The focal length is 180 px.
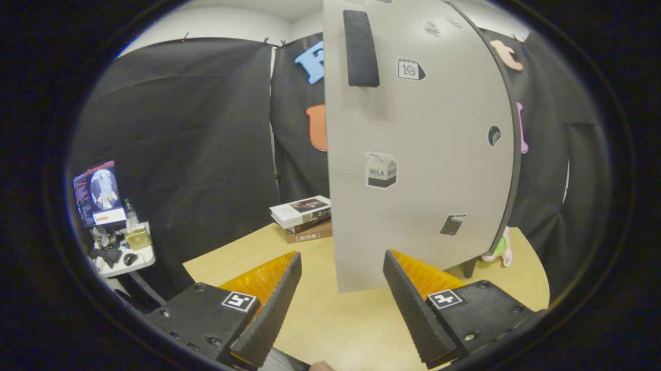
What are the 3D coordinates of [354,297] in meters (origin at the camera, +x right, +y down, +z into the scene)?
(0.057, 0.326, 0.377)

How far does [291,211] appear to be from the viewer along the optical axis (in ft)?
2.30

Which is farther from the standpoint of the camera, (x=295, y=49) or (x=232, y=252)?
(x=295, y=49)

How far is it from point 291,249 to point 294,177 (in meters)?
0.60

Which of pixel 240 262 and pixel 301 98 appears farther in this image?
pixel 301 98

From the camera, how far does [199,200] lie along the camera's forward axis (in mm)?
795

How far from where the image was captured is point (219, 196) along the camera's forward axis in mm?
885

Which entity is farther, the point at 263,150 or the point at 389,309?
the point at 263,150

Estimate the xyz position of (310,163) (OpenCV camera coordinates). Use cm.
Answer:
(-11.3, -14.0, 103.0)

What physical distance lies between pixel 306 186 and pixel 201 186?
0.62 m

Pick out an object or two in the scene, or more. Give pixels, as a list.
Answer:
- dark vertical handle (361, 48)
- grey shoe cabinet door (421, 146)
- pale wooden table (331, 327)

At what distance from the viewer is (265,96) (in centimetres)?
101.3

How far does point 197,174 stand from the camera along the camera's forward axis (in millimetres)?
776

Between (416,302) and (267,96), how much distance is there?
129.7 cm

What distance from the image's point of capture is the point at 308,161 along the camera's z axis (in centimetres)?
102.9

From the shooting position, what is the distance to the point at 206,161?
2.652ft

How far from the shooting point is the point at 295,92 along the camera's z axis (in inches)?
38.03

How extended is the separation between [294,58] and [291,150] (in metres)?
0.75
